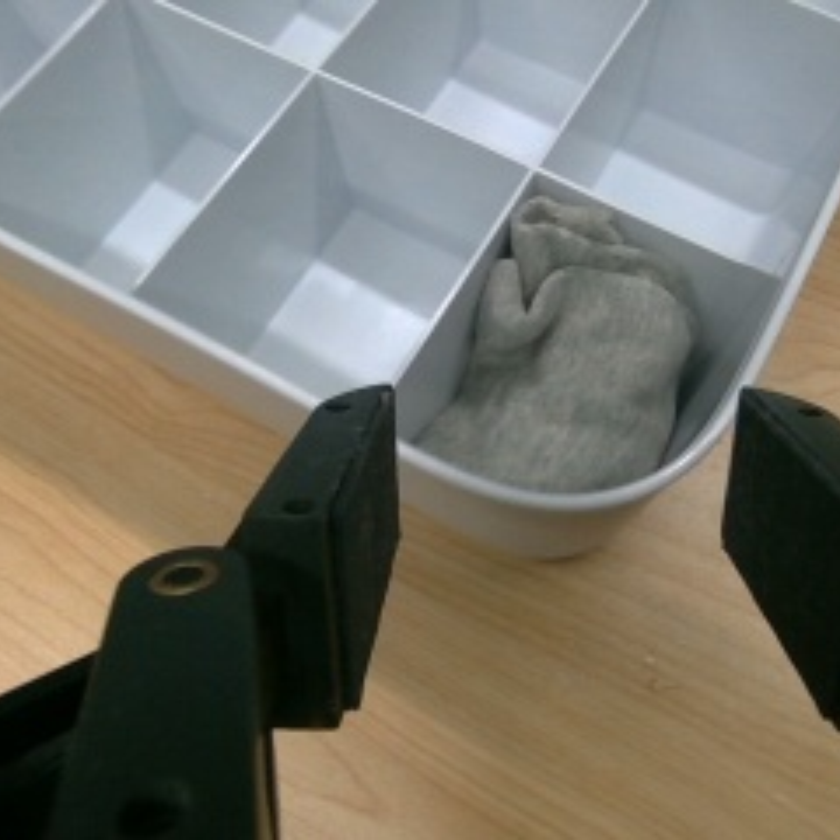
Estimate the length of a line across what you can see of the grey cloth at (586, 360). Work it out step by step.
Actual size ≈ 5.1 cm
Opposite edges: (477, 315), (674, 398)
Apparent size = √((674 − 477)² + (398 − 315)²) = 214 px
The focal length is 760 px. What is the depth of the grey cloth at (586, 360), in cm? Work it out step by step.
Depth = focal length × actual size ÷ apparent size = 760 × 5.1 ÷ 214 = 18.1 cm
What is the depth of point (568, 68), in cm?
25.4
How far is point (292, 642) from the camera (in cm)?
7.4
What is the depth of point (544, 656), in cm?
19.0
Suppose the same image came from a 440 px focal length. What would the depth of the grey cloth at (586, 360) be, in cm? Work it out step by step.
Depth = focal length × actual size ÷ apparent size = 440 × 5.1 ÷ 214 = 10.5 cm
